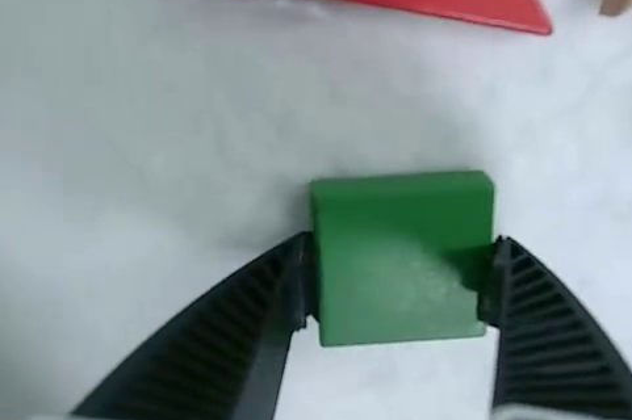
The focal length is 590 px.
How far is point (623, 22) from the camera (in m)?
0.108
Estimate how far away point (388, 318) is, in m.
0.118
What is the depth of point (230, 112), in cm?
11.0
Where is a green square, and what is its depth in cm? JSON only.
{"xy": [402, 240], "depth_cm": 11.2}
